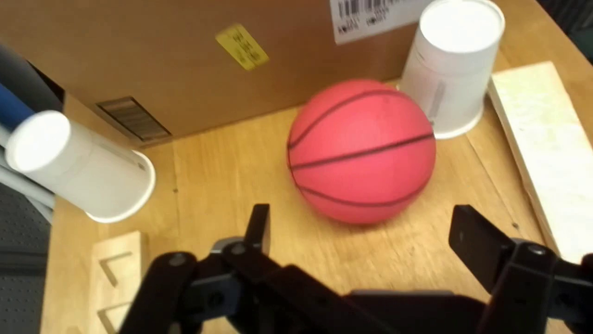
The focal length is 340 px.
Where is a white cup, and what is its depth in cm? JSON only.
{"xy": [447, 79], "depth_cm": 28.4}
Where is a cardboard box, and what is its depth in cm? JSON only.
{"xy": [185, 83], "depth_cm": 32.1}
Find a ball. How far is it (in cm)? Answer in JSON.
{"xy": [361, 153], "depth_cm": 23.1}
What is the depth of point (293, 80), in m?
0.35
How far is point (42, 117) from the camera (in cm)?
30.1
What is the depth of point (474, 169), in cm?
32.4
